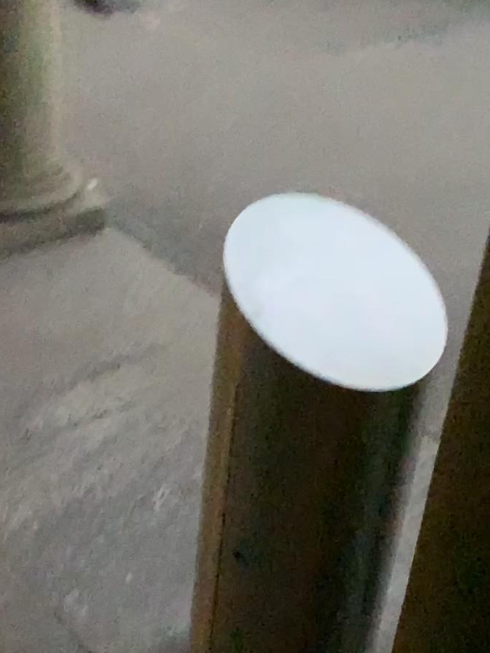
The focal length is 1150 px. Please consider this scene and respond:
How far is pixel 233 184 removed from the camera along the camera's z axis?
4832 mm

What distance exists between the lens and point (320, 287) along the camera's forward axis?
1943mm

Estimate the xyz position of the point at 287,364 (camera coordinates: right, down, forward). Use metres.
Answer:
(0.07, 0.06, 1.84)

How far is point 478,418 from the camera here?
1518 millimetres

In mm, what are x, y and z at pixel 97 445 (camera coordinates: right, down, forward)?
(-406, 327, 3147)

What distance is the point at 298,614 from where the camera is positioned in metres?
2.10

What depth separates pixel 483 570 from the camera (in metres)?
1.55

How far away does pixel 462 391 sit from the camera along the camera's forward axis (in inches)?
61.1

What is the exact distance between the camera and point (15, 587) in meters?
2.62

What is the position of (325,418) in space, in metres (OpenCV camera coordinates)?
(0.13, 0.15, 1.88)

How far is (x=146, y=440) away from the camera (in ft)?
10.5

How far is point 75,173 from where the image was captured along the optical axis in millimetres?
4569
